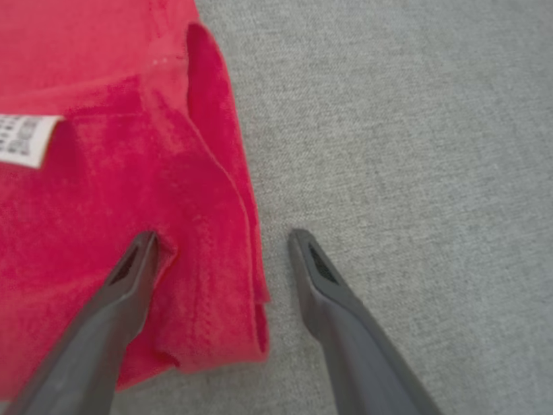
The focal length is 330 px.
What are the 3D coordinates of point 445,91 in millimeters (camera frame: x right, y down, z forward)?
(63, -44, 135)

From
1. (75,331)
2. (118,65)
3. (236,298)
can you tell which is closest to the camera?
(75,331)

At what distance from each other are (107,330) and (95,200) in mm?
48

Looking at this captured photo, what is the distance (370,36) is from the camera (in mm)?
138

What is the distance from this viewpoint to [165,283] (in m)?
0.10

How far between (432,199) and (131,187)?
0.10 metres

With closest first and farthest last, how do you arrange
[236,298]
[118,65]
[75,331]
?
[75,331]
[236,298]
[118,65]

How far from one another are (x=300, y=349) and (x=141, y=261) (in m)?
0.05

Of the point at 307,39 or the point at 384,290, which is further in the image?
the point at 307,39

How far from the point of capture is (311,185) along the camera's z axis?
11.1 centimetres

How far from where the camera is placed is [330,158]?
116mm

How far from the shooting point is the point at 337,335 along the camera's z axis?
73 millimetres

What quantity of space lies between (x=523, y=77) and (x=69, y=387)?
0.613 feet

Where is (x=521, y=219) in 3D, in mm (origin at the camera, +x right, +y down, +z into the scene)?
(84, 4, 123)

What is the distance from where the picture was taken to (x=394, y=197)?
116 mm

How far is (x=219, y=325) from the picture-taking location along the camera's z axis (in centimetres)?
9.2

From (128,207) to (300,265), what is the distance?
0.06 metres

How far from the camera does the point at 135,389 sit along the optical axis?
8.4 centimetres

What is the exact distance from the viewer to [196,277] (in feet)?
0.32

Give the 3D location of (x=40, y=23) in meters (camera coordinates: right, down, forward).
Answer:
(-0.089, -0.070, 0.117)

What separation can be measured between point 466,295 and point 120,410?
11.0 centimetres

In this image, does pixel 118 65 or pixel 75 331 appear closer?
pixel 75 331

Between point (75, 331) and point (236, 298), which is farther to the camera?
point (236, 298)
